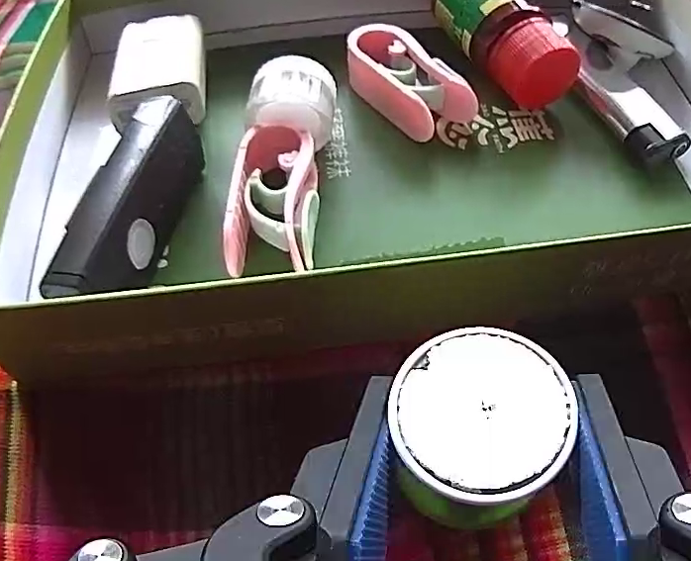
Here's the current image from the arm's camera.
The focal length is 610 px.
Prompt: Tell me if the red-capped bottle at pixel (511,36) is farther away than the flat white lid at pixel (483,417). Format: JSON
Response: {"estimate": true}

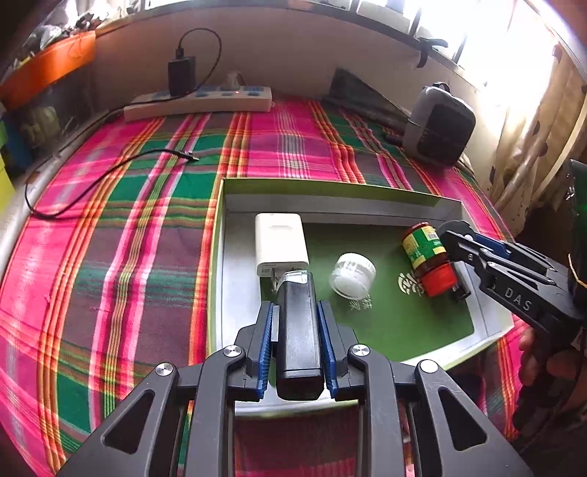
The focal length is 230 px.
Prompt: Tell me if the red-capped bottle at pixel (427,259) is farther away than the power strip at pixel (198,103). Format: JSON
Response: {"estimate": false}

